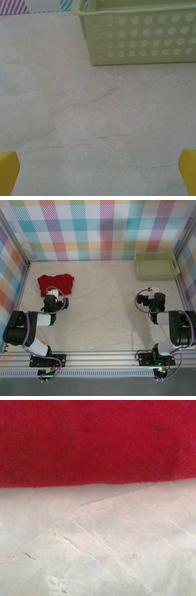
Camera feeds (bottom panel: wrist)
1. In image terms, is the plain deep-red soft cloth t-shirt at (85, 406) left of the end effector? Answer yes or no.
yes
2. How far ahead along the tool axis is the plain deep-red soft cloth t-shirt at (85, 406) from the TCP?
about 55 millimeters
